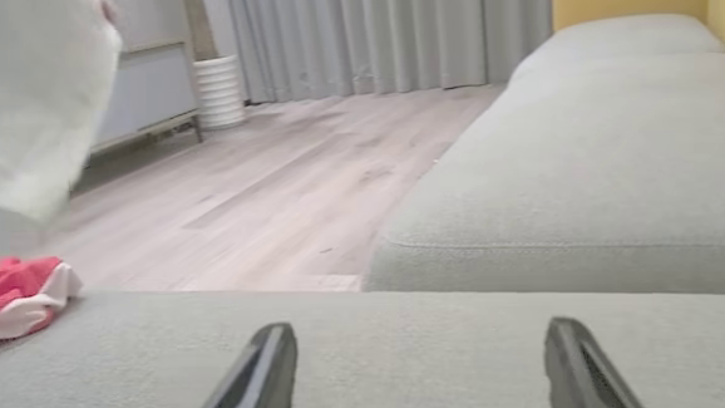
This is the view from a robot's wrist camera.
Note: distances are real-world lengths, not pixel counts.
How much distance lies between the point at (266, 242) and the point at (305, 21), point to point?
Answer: about 2.70 metres
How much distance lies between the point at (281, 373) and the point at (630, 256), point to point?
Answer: about 0.53 metres
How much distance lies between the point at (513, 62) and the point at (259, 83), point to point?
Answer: about 1.72 metres
